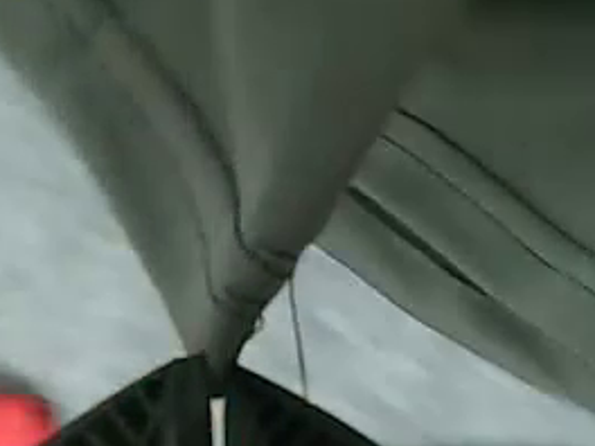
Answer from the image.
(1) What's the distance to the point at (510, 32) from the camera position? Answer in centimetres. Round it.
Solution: Around 18 cm.
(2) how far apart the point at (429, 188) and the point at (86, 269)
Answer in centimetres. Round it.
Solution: That's roughly 8 cm.
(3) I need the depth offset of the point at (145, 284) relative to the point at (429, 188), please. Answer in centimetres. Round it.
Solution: 3 cm more distance.
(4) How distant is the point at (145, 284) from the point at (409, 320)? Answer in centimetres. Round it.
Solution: Just about 6 cm.
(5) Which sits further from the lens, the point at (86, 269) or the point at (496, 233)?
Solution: The point at (86, 269) is deeper.
